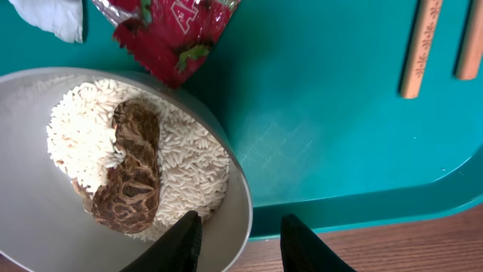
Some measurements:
Up-down offset from the TCP line to the red snack wrapper at [170, 38], per the wrist camera?

0.066 m up

Which way is the red snack wrapper at [170, 38] from the fingertips, left or right, and how far?

0.023 m left

If the hand keeps moving straight where it points, how far until the fingertips are level with the red snack wrapper at [170, 38]?

approximately 0.017 m

